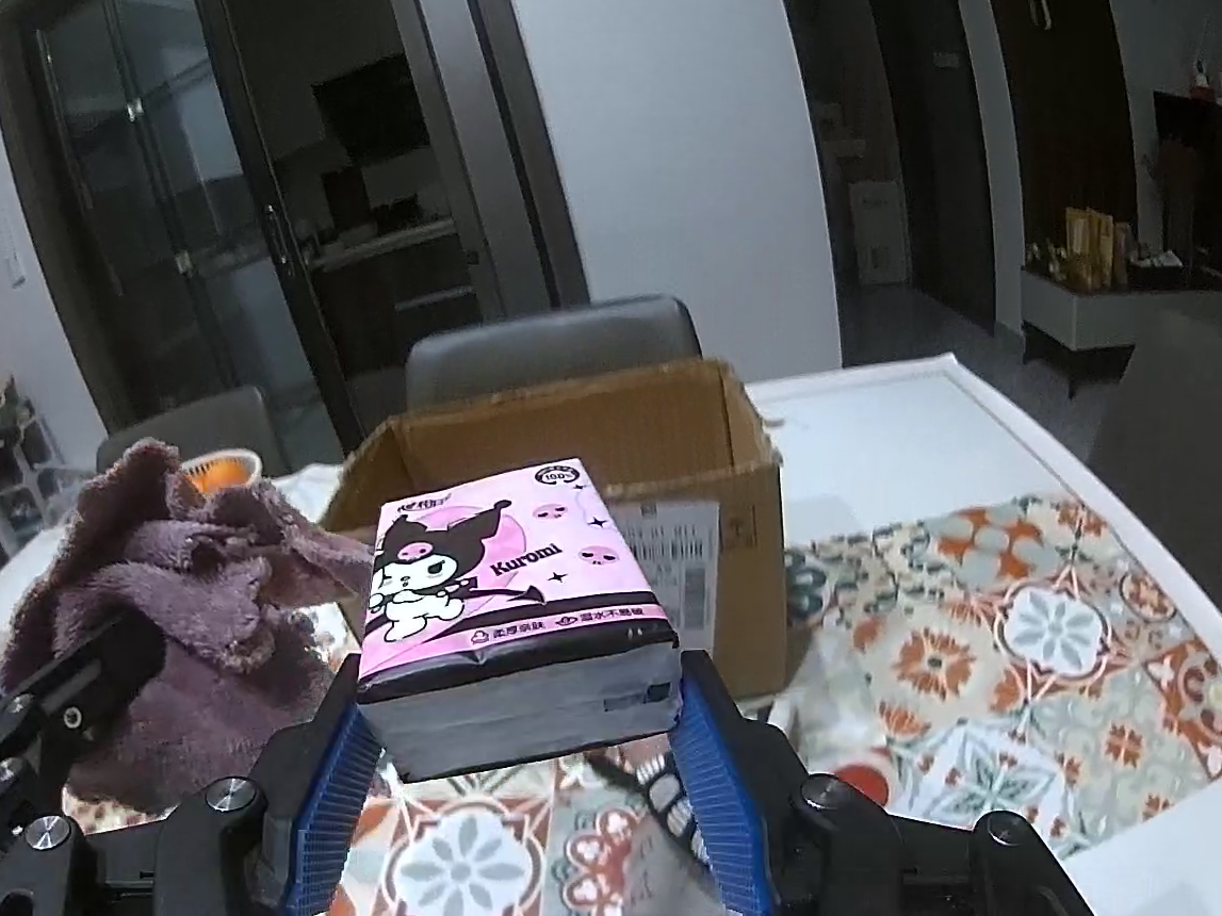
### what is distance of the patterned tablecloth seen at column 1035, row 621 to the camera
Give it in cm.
Around 31.5 cm

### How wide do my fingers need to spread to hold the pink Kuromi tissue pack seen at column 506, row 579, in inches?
Around 1.9 in

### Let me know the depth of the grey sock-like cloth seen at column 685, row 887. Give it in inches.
Around 9.5 in

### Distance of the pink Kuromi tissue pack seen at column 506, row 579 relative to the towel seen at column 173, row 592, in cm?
Around 8.7 cm

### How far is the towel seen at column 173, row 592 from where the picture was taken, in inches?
Around 5.6 in

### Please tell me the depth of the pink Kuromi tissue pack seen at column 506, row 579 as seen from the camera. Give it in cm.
Around 11.2 cm

